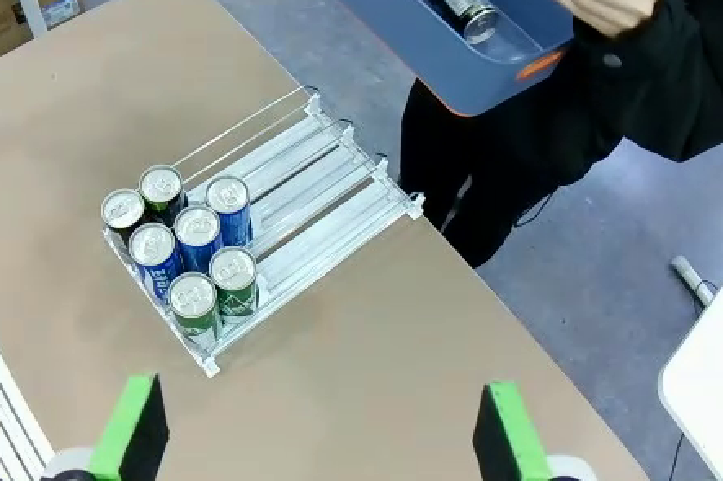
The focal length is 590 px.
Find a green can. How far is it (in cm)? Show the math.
Position in the image: (234, 266)
Opposite edges: (215, 286), (256, 283)
Size in the image = sqrt((256 - 215)^2 + (286 - 283)^2) = 41 px
Real size ≈ 4.4 cm
Depth = focal length * real size / size in the image = 590 * 4.4 / 41 = 63.3 cm
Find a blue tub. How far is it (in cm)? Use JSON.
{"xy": [436, 59], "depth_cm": 59.8}
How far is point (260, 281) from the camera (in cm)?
76.2
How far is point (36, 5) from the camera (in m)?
1.82
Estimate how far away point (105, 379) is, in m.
0.70
